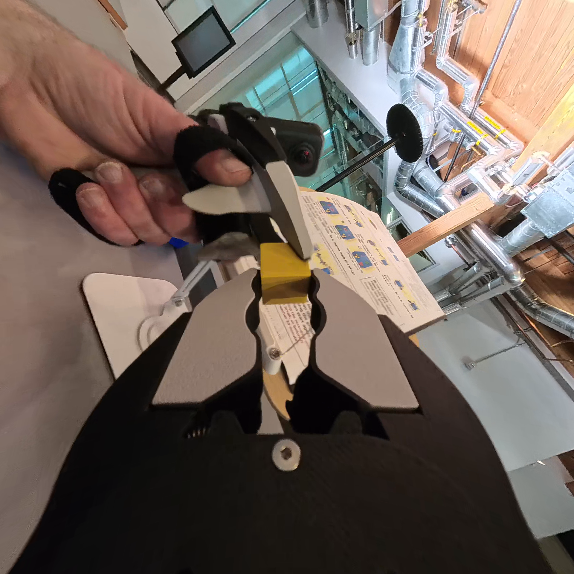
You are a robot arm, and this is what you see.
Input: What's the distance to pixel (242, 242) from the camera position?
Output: roughly 17 cm
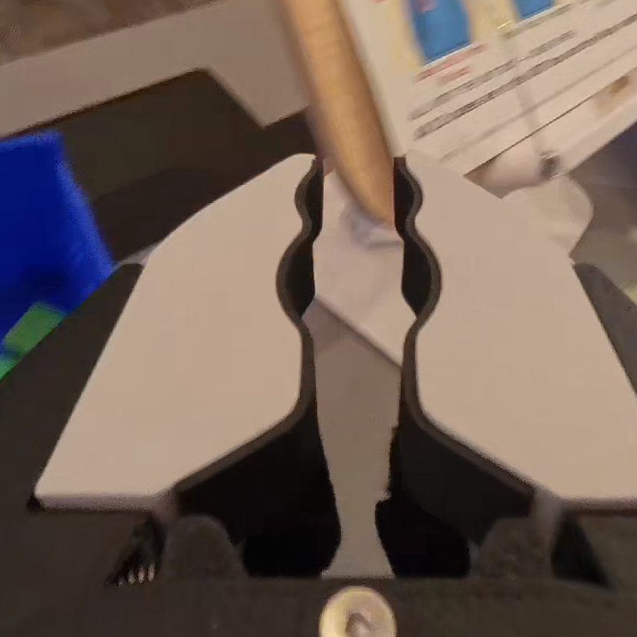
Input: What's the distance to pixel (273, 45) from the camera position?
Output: roughly 48 cm
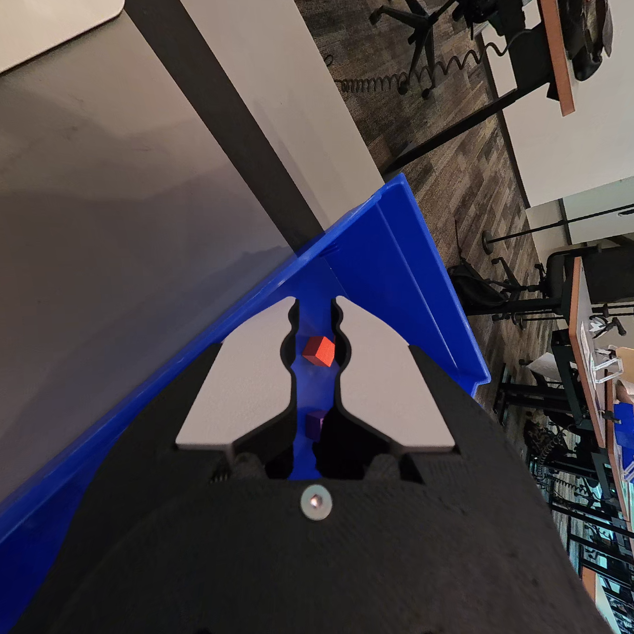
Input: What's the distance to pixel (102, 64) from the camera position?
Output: roughly 16 cm
